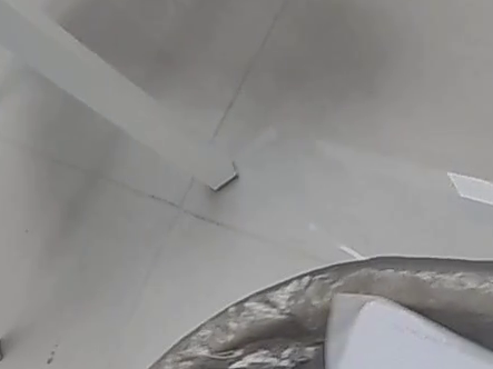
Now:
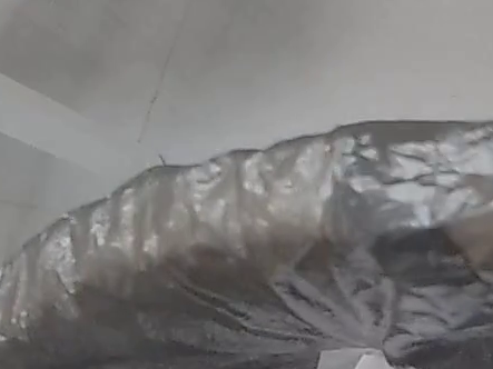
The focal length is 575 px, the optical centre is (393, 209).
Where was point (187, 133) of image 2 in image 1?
[257, 144]
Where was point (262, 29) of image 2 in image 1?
[336, 67]
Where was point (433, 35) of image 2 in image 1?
[482, 106]
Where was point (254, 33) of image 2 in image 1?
[329, 69]
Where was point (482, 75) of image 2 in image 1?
out of view
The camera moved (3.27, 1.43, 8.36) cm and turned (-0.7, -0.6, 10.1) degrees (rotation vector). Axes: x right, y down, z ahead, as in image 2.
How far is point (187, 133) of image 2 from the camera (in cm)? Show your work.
Same point in image 1: (257, 144)
Lens distortion: too large to triangulate
Depth by eye ≈ 42.8 cm
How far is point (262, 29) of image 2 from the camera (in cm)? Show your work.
Same point in image 1: (336, 67)
Lens distortion: too large to triangulate
Depth by eye ≈ 43.0 cm
